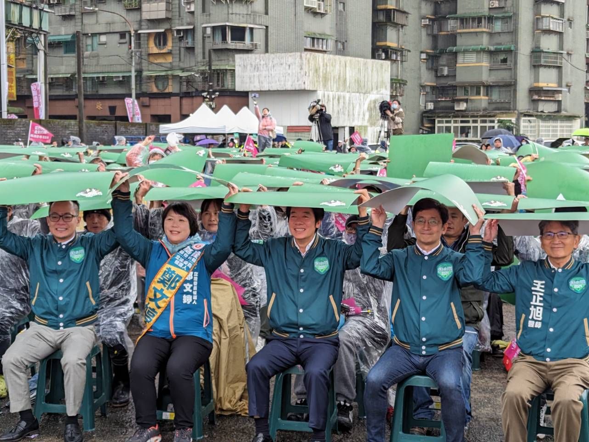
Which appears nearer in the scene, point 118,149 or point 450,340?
point 450,340

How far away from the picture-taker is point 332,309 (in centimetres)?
550

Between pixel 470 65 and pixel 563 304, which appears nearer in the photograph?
pixel 563 304

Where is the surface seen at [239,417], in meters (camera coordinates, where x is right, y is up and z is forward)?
(-0.38, -1.34, 5.98)

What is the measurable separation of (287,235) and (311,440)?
6.54 feet

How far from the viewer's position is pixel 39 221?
7287 millimetres

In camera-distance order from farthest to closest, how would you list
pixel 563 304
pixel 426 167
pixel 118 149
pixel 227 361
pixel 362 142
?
pixel 362 142 > pixel 118 149 > pixel 426 167 > pixel 227 361 > pixel 563 304

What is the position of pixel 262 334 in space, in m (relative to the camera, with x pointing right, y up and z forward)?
(-0.20, -0.74, 5.66)

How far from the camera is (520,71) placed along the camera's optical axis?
2649 inches

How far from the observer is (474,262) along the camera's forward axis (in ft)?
16.8

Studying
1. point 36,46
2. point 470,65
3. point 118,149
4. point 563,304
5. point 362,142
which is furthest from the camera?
point 470,65

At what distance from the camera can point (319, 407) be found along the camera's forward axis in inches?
201

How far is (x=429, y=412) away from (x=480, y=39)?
64599 mm

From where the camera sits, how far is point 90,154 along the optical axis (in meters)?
11.9

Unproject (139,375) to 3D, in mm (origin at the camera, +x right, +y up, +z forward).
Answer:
(-930, -928, 5254)

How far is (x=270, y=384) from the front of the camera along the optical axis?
6.50 meters

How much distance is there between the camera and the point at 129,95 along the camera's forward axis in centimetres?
5383

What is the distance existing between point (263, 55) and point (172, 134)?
3430 cm

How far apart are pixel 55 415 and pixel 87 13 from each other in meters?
53.2

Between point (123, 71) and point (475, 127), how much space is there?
27.5m

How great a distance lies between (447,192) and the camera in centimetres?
462

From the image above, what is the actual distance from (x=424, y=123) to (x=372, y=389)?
64309mm
